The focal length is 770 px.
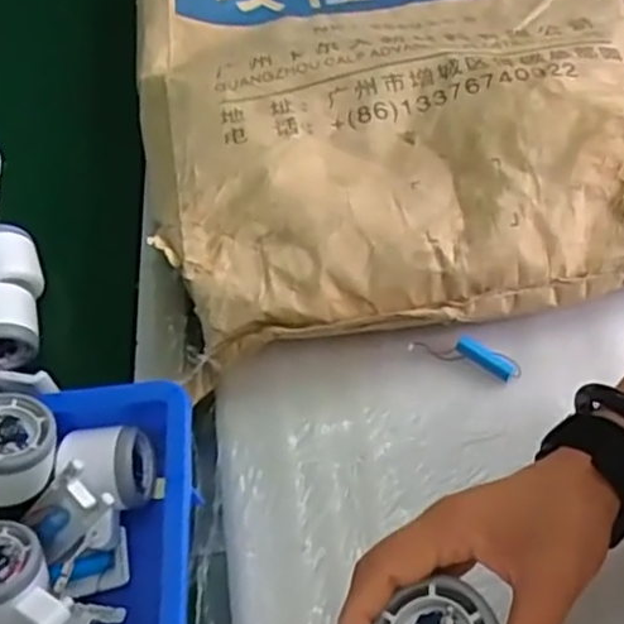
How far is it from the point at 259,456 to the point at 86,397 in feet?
0.422

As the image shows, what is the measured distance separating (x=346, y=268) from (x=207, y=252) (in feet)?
0.345

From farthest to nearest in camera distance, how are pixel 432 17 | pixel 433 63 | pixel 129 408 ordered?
pixel 432 17 > pixel 433 63 > pixel 129 408

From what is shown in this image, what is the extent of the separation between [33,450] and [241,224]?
0.215m

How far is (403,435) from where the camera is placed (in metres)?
0.576

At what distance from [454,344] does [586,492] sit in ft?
0.878

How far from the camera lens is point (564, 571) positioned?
0.317 meters

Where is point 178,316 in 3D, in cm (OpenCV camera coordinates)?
(-10.6, 0.4, 64.1)

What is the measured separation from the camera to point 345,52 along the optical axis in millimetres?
676

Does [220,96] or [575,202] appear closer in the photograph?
[575,202]

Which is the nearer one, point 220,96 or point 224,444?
point 224,444

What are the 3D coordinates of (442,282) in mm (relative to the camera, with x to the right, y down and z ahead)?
(99, -22, 575)

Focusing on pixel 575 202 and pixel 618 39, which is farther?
pixel 618 39

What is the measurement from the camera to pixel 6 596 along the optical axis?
1.608 feet

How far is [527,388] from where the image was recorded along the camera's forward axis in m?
0.581

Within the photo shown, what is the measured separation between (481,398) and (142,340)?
0.287m

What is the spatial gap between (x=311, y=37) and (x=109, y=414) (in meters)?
0.385

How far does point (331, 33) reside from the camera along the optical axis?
713mm

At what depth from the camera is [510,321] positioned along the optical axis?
59.5 cm

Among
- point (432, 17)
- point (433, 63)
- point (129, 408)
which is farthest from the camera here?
point (432, 17)

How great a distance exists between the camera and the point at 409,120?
2.051ft

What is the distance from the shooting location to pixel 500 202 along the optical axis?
22.77 inches

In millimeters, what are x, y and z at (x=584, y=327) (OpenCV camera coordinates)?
(219, 13, 599)
